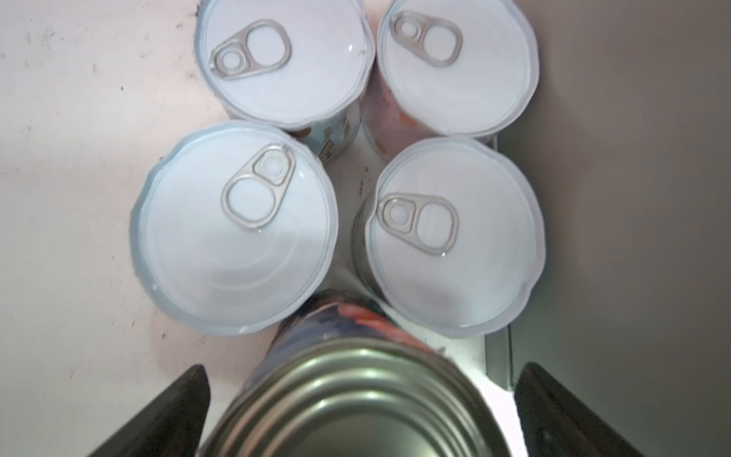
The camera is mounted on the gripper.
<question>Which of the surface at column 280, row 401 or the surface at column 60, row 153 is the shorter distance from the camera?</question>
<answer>The surface at column 280, row 401</answer>
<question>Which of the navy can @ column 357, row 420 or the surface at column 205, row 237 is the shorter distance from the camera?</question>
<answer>The navy can @ column 357, row 420</answer>
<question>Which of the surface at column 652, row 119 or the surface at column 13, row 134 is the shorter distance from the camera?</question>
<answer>The surface at column 652, row 119</answer>
